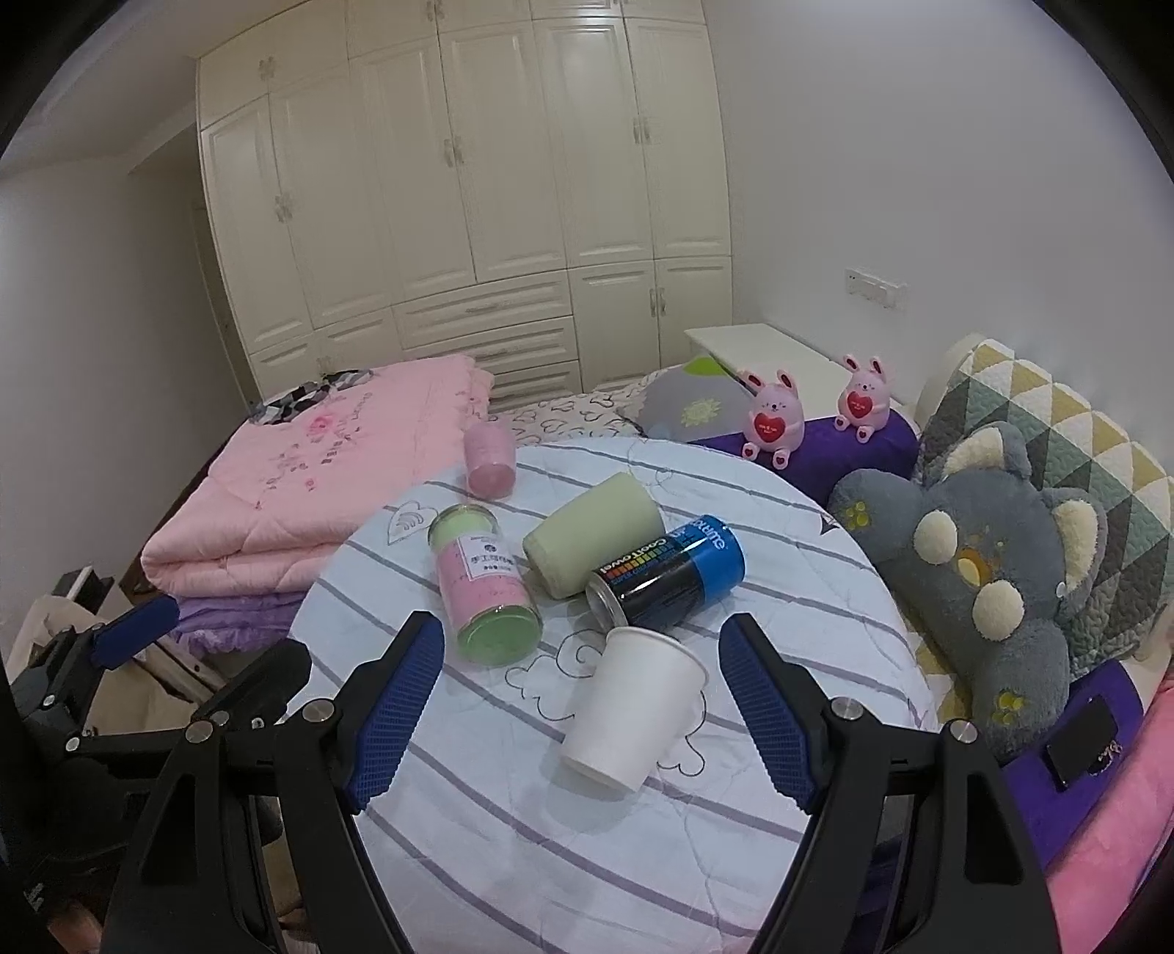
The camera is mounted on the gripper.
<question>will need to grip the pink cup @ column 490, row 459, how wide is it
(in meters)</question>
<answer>roughly 0.058m</answer>
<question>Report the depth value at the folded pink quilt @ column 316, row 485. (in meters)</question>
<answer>roughly 0.886m</answer>
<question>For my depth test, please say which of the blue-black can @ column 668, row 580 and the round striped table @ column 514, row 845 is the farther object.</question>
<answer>the blue-black can</answer>
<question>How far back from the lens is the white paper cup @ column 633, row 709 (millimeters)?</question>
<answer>roughly 230mm</answer>
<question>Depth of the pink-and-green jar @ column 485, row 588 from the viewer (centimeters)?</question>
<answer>roughly 31.1cm</answer>
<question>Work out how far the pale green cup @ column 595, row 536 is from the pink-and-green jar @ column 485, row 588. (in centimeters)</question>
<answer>roughly 9.5cm</answer>
